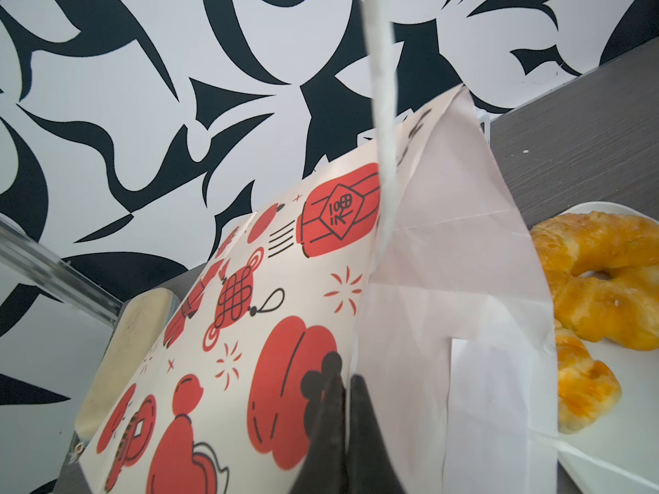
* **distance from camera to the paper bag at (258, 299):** 0.154 meters
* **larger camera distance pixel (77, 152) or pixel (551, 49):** pixel (551, 49)
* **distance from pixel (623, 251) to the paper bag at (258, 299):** 0.313 meters
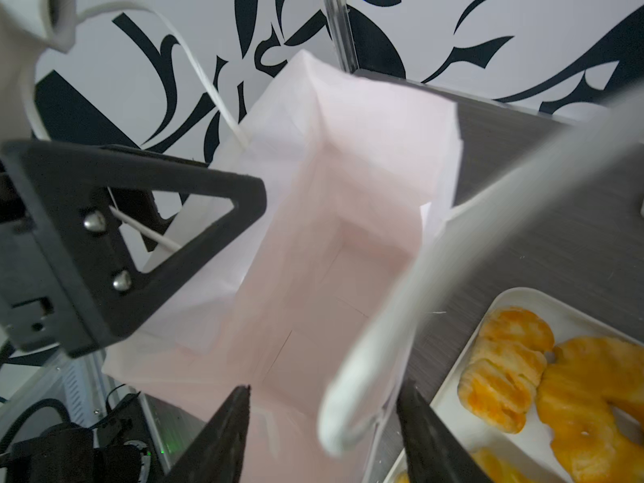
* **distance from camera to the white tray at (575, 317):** 0.283 meters
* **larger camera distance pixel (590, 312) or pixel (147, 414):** pixel (147, 414)
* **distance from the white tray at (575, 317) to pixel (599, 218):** 0.129 meters
